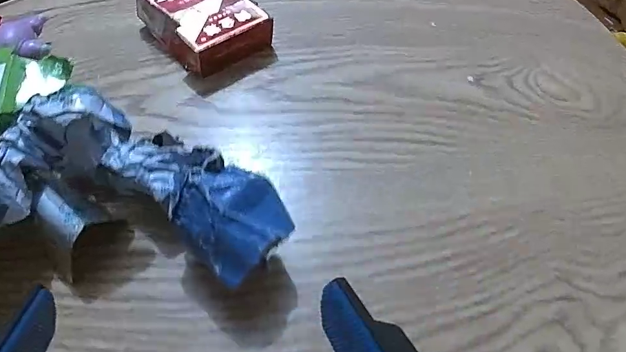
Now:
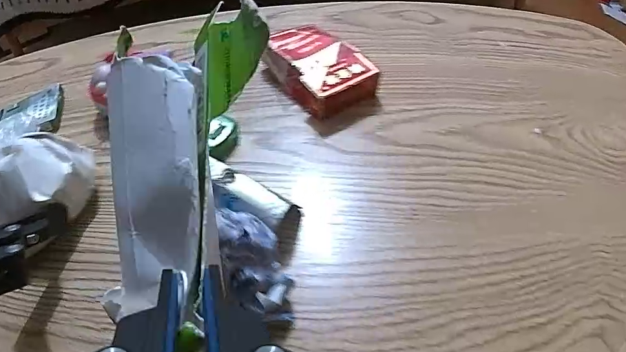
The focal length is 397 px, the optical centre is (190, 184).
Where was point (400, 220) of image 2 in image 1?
[292, 190]
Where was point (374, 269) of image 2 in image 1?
hidden
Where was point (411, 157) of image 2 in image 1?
[308, 113]
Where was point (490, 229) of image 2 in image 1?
[410, 196]
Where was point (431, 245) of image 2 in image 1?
[333, 219]
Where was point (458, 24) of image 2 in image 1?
out of view
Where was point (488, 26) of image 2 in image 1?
out of view
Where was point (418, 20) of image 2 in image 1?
out of view
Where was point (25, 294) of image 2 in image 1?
out of view
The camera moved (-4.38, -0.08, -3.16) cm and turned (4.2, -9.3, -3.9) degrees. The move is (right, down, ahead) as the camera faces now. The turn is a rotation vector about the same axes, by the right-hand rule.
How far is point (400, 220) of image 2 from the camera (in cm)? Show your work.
Same point in image 1: (292, 190)
Lens distortion: too large to triangulate
Depth ~ 20.1 cm
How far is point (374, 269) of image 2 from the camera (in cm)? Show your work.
Same point in image 1: hidden, so can't triangulate
Depth ~ 18.8 cm
